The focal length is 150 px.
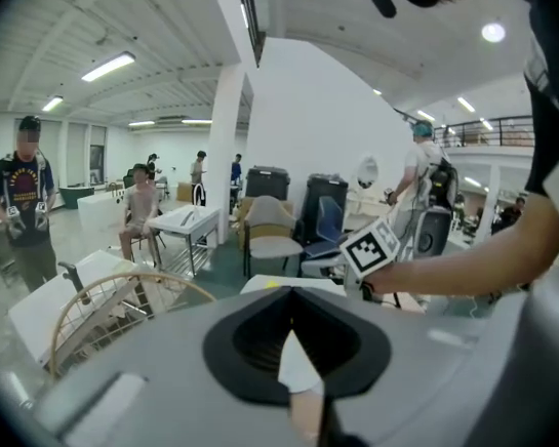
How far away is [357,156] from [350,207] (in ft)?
3.330

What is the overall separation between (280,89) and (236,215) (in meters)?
2.383

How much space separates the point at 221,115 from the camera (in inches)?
58.66

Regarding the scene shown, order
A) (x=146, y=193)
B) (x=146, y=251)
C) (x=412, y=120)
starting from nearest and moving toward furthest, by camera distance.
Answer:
1. (x=146, y=193)
2. (x=146, y=251)
3. (x=412, y=120)

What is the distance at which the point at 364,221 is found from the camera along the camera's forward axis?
249.9 cm

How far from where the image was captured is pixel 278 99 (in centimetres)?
214.8

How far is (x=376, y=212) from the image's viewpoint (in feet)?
7.896

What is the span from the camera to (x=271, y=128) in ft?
7.557

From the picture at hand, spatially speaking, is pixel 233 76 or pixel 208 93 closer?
pixel 233 76

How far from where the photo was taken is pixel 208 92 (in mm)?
2440

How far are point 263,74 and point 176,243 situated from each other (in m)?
3.266

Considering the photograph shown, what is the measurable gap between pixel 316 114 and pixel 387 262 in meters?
2.837

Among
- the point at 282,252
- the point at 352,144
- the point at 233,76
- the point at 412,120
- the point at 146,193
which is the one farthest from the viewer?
the point at 412,120

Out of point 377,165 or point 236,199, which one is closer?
point 377,165

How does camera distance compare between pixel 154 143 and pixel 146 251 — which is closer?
pixel 146 251

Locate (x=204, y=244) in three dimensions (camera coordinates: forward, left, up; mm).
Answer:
(2115, 1077, -313)

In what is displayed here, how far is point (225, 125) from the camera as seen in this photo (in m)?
1.535

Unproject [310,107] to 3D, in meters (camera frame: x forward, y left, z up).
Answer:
(2.188, -0.513, 1.992)

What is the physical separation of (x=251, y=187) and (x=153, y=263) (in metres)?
1.698

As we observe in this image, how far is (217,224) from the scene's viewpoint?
1.879 meters

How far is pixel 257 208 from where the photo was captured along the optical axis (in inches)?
53.78

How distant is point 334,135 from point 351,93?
37.05 inches

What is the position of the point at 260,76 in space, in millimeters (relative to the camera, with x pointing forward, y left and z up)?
(2002, 375, 2546)
